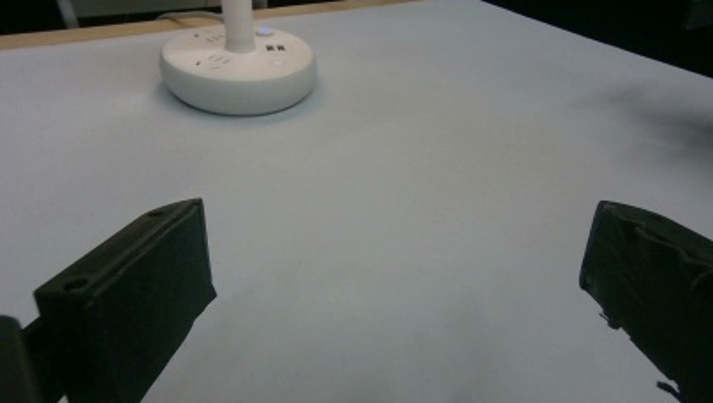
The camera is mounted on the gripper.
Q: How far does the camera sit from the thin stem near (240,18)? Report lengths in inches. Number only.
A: 11
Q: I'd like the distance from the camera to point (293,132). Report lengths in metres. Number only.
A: 0.27
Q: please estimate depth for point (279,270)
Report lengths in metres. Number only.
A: 0.18
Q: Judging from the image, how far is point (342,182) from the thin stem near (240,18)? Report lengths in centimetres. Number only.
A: 15
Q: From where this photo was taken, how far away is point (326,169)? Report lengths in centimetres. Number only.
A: 24
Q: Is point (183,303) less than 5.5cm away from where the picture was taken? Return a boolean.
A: false
